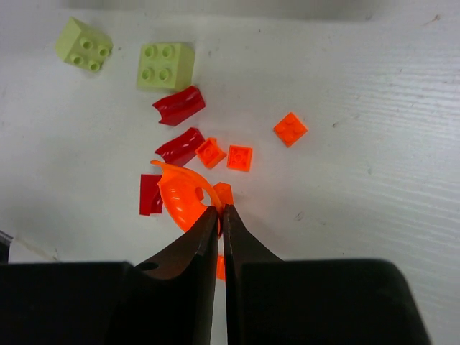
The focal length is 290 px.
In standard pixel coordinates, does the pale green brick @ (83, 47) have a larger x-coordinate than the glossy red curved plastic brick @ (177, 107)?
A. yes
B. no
B.
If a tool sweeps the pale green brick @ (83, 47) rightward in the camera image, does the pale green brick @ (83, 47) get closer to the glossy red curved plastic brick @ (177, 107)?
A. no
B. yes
B.
